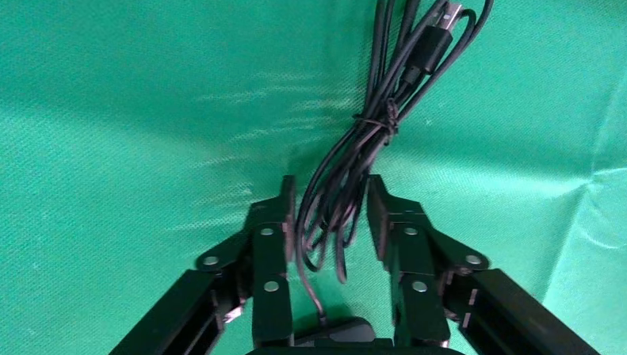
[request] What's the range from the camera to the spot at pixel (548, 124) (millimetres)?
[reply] Close to 176 mm.
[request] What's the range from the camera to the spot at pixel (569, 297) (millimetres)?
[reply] Close to 213 mm.
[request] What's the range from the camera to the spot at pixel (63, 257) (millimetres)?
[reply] Close to 131 mm.
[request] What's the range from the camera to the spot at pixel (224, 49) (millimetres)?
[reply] Close to 129 mm.
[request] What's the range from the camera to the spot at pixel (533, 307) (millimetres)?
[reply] Close to 86 mm.
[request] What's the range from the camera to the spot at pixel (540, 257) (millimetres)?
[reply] Close to 197 mm.
